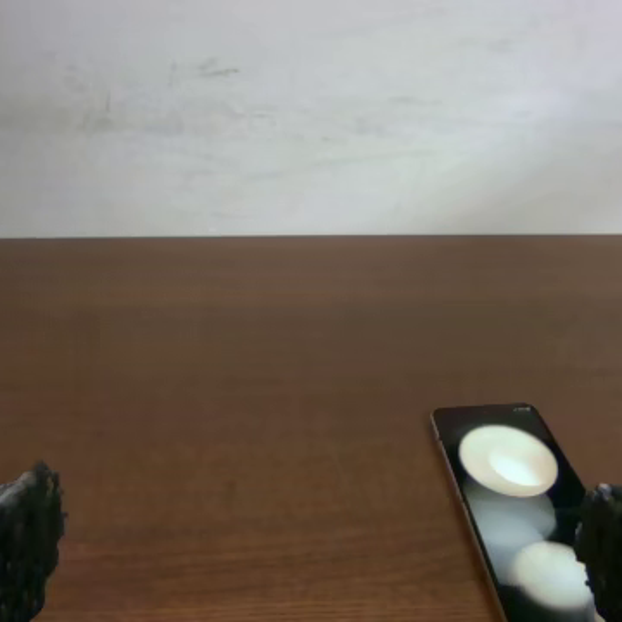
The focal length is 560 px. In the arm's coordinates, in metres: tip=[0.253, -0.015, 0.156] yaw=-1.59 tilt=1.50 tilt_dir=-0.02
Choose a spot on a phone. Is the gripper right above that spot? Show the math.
Phone: pixel (526, 524)
Where the gripper would land: below the picture
Offset right in the picture ≈ 0.102 m
Offset up in the picture ≈ 0.130 m
Picture right, in the arm's axes = (cos(yaw), sin(yaw)) = (cos(-1.59), sin(-1.59)) = (-0.019, -1.000)
Picture up, in the arm's axes = (-sin(yaw), cos(yaw)) = (1.000, -0.019)
Move = offset right * picture right + offset up * picture up = 0.102 * (-0.019, -1.000) + 0.130 * (1.000, -0.019) = (0.128, -0.104) m
Target = tip + move = (0.253, -0.015) + (0.128, -0.104) = (0.381, -0.119) m
Distance to move = sqrt(0.128^2 + (-0.104)^2) = 0.165 m
Lined up (within 0.02 m)? 0.165 >= 0.02, so no
